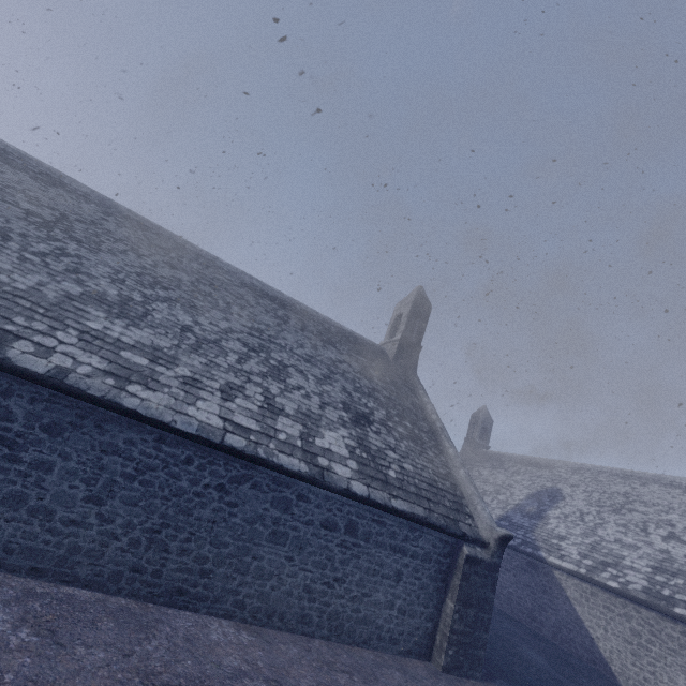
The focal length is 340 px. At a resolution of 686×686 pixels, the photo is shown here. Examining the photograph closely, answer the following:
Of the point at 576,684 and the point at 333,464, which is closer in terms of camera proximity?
the point at 333,464

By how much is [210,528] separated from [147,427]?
2302mm

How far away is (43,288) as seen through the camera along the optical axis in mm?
7344

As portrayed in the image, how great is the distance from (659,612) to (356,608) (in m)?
12.2

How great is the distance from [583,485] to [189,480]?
22788mm

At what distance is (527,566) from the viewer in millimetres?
16375

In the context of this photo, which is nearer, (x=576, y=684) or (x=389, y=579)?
(x=389, y=579)

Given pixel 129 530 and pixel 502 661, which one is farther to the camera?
pixel 502 661

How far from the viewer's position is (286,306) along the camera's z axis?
14.2 metres

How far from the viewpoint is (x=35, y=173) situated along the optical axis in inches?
456

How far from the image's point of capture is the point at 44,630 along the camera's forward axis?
4.52 metres

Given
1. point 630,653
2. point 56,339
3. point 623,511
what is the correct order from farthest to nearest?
point 623,511 > point 630,653 > point 56,339

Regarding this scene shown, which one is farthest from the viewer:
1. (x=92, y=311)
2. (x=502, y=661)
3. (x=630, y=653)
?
(x=630, y=653)

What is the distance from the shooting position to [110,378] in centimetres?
652

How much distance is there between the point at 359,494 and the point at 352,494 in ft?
0.60

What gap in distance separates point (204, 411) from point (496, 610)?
17.4 metres

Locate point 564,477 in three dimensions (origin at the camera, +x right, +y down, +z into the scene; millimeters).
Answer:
(14056, 8542, 21781)

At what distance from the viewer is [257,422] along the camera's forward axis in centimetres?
779

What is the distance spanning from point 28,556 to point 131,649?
234 cm

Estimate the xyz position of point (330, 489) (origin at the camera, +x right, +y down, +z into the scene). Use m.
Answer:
(-0.27, 3.22, 7.55)

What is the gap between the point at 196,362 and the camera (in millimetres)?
8227

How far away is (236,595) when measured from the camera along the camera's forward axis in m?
6.59

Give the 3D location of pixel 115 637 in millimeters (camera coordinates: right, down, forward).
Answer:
(-3253, 4202, 4898)
